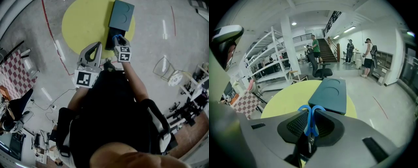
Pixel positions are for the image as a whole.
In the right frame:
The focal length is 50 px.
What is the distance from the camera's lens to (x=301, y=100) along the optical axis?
0.990 ft

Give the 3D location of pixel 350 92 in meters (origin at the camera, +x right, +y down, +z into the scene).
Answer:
(1.015, 0.205, 1.141)

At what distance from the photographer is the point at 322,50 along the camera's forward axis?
3.397 metres

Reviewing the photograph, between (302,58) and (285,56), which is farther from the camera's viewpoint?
(302,58)

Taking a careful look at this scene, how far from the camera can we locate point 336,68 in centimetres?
184.9

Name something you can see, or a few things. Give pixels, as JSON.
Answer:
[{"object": "blue scissors", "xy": [311, 121]}]

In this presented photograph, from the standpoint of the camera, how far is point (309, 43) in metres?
4.508

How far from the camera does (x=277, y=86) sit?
5.352 feet

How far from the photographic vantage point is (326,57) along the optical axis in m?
3.134

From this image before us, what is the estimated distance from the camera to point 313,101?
0.643 ft

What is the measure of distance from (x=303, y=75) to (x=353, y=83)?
169.6 cm

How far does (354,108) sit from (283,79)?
2428mm

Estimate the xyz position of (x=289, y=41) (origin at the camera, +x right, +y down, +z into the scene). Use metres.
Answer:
(-0.686, -1.300, 1.115)

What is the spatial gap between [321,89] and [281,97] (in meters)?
0.320

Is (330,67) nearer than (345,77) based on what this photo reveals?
No

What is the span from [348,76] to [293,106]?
7.133ft

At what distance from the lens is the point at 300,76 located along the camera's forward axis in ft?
4.448

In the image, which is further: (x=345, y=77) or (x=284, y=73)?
(x=345, y=77)
